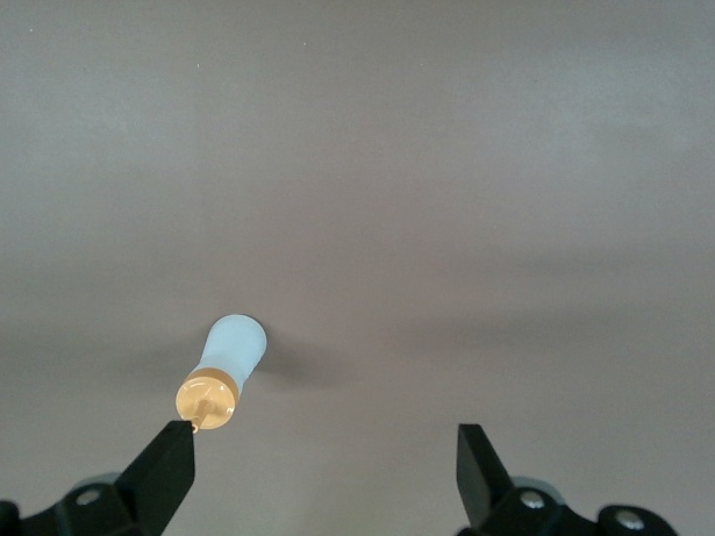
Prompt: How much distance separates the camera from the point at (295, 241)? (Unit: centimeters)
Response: 53.5

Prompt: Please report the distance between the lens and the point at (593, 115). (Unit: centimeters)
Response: 51.7

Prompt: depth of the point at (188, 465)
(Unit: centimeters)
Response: 15.2

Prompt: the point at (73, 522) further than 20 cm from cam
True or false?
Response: False

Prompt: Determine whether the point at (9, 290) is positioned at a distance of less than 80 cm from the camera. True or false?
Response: True

